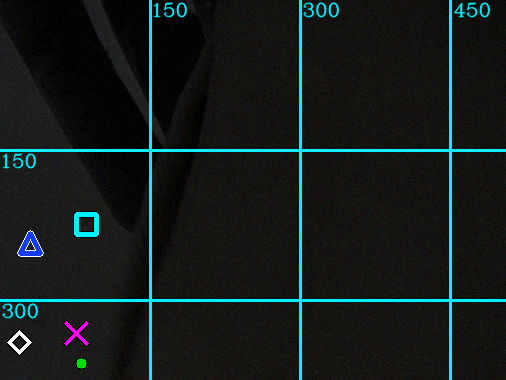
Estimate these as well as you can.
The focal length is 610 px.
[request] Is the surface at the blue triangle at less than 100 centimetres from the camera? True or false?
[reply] True
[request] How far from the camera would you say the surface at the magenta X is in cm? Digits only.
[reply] 55.3
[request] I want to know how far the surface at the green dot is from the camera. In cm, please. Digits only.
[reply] 53.9
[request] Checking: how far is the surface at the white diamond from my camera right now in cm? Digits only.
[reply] 56.1
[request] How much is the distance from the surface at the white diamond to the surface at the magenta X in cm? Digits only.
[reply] 5.4
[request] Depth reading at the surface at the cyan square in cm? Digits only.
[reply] 60.6
